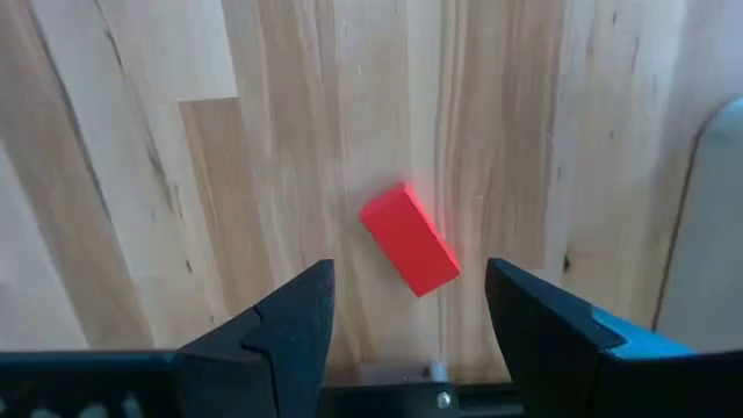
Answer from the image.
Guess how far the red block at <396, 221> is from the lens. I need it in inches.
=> 8.3 in
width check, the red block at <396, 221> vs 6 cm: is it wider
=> no
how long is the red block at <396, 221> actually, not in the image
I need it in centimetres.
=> 6.3 cm
